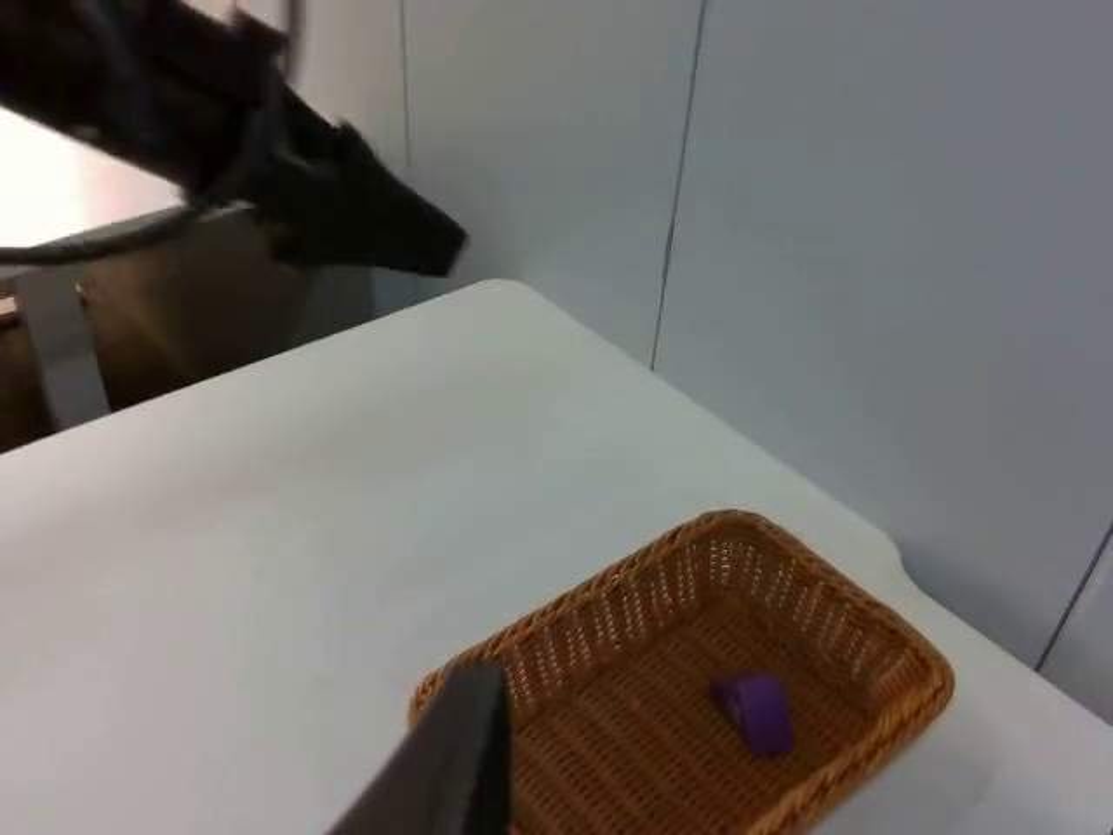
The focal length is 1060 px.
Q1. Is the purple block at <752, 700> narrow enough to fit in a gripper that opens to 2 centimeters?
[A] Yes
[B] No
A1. [B] No

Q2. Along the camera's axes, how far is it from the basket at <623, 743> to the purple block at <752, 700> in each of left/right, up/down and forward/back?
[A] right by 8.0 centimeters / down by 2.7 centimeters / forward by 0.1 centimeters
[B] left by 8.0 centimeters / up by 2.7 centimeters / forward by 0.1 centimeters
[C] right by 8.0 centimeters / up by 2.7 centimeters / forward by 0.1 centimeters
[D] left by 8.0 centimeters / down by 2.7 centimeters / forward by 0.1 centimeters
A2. [C] right by 8.0 centimeters / up by 2.7 centimeters / forward by 0.1 centimeters

